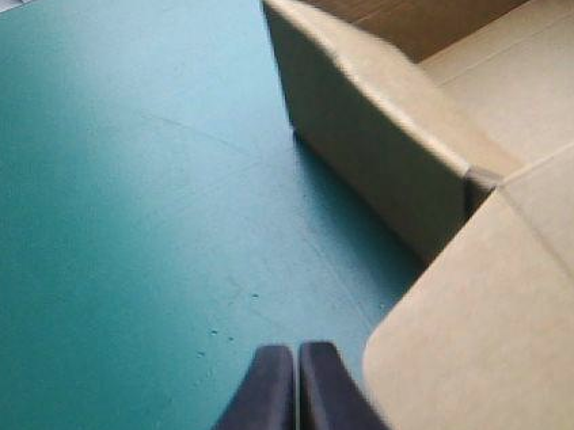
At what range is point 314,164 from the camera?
42.9 centimetres

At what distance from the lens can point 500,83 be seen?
44.1cm

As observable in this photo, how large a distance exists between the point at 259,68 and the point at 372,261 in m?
0.206

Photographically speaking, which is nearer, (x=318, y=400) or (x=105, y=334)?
(x=318, y=400)

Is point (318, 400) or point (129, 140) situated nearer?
point (318, 400)

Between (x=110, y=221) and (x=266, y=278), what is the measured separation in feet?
0.394

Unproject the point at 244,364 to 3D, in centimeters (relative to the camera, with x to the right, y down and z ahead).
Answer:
(-2.2, 7.7, 34.4)

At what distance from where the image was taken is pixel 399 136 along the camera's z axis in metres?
0.300

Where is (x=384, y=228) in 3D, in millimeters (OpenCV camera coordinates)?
(56, 8, 383)

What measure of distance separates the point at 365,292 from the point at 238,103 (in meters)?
0.193

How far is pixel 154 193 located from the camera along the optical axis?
44.1 centimetres

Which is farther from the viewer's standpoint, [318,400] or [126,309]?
[126,309]

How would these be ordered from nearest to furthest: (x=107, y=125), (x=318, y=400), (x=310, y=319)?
(x=318, y=400), (x=310, y=319), (x=107, y=125)

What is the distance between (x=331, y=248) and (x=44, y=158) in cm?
23.7

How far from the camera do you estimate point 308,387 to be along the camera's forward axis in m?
0.098

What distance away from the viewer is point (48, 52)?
0.587 meters

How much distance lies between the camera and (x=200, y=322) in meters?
0.367

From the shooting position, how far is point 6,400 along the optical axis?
0.359 meters

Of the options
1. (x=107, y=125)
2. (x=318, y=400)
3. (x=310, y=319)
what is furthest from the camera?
(x=107, y=125)

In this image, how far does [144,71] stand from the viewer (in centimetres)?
53.7

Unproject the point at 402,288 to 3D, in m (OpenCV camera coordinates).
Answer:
(0.061, 0.039, 0.354)

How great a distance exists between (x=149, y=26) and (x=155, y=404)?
358mm

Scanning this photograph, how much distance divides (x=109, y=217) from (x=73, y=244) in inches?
1.10
